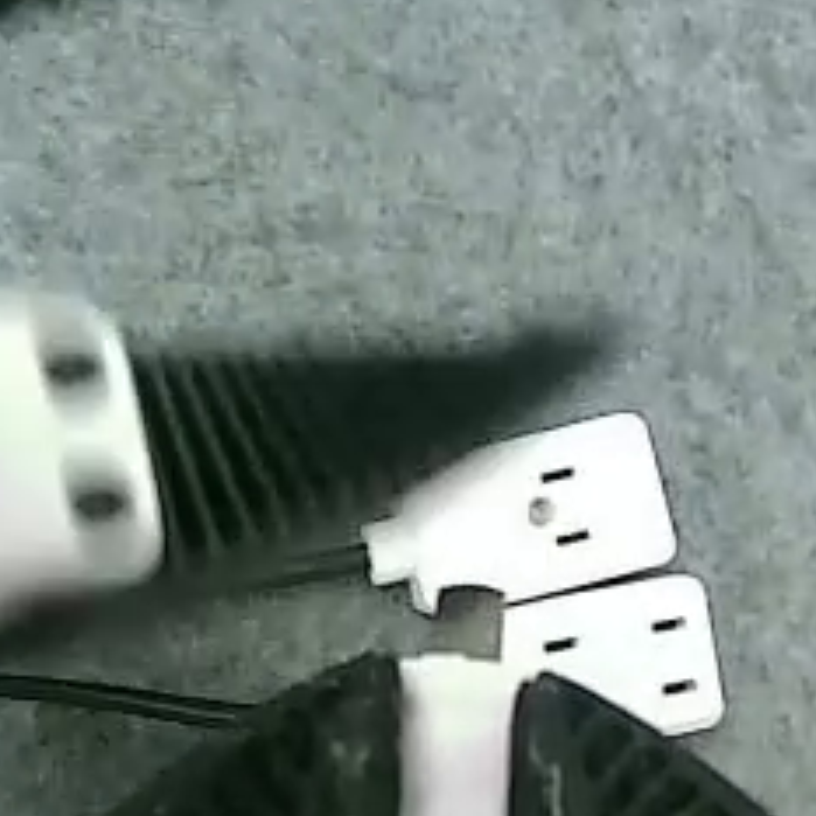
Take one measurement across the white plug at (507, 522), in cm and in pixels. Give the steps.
Physical span ≈ 5.6 cm
Opposite edges: (374, 556), (663, 484)
Span in pixels = √((663 − 374)² + (556 − 484)²) = 298 px
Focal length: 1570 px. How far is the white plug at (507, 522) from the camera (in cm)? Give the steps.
Distance = focal length × physical span / span in pixels = 1570 × 5.6 / 298 = 29.5 cm
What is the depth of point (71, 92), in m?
0.289
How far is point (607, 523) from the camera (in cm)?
29.3
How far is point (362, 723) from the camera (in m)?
0.125
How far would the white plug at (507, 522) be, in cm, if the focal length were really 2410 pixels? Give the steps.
Distance = focal length × physical span / span in pixels = 2410 × 5.6 / 298 = 45.3 cm
